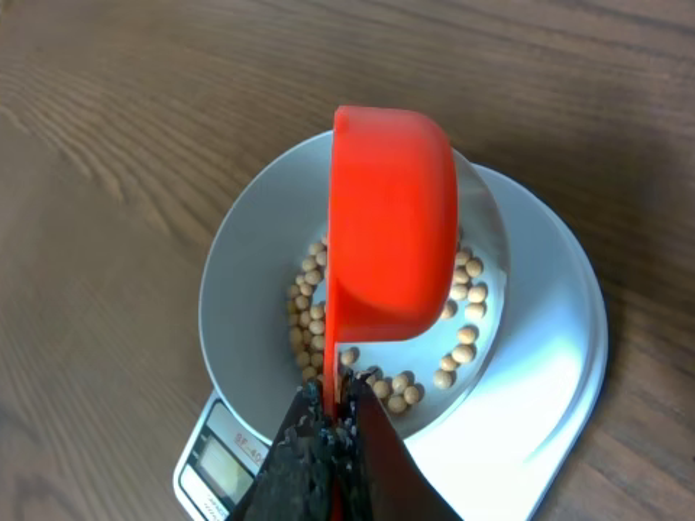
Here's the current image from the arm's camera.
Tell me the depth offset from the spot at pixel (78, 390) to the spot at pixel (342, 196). -23.2 centimeters
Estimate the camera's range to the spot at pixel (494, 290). 17.0 centimeters
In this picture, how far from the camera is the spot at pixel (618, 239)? 20.4 centimeters
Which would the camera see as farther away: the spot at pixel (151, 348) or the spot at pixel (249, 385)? the spot at pixel (151, 348)
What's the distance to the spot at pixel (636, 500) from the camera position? 17.5 centimeters
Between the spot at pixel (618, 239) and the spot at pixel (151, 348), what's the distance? 27.6 centimeters
